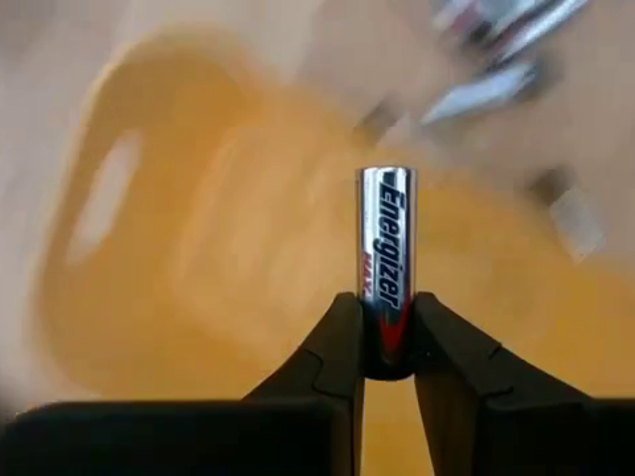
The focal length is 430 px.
Query: Longest visible extent of the silver cylindrical battery @ (384, 270)?
A: 4.4 cm
B: 7.5 cm
Result: A
Query: Can you estimate how wide the silver cylindrical battery @ (384, 270) actually is?
Result: 1.2 cm
